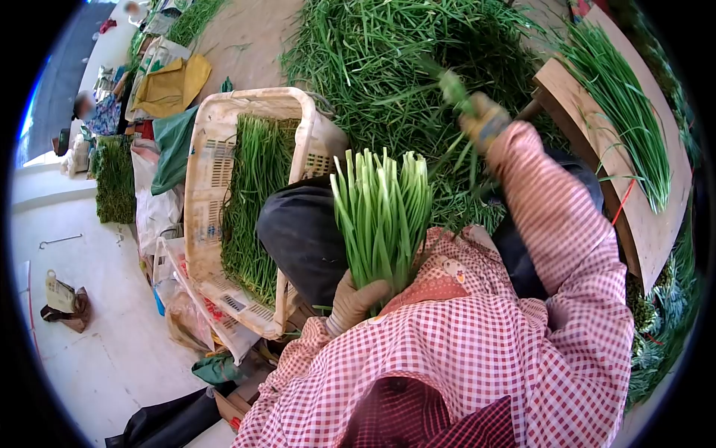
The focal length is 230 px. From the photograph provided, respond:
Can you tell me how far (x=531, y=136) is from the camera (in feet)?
0.745

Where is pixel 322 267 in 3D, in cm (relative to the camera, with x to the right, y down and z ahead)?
(-6.2, 8.0, 37.0)

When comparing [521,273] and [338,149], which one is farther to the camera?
[338,149]

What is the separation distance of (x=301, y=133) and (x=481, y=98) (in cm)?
35.0

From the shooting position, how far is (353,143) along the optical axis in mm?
746

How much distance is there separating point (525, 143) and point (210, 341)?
3.597 ft

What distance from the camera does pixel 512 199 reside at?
266mm

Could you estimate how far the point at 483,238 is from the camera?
1.222ft

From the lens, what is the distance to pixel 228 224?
0.802 metres

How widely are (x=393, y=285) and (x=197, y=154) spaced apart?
732 millimetres

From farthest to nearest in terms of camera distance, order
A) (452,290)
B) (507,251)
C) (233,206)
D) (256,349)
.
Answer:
(256,349) → (233,206) → (507,251) → (452,290)

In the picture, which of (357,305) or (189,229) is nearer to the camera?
(357,305)

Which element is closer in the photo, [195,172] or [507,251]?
[507,251]

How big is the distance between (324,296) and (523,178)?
1.159ft

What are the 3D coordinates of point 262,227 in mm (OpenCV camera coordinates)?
(-166, 14, 363)

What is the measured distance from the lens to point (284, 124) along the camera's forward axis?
65.7 cm

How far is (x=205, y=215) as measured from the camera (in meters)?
0.712

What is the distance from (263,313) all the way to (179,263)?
0.490 m

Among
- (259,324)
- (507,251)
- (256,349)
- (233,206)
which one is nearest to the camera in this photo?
(507,251)

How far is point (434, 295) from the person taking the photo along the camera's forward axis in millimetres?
283

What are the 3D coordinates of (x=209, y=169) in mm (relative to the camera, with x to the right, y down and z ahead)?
(-540, -176, 679)

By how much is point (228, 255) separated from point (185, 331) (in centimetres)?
43.9

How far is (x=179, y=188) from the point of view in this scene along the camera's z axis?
1.018 metres
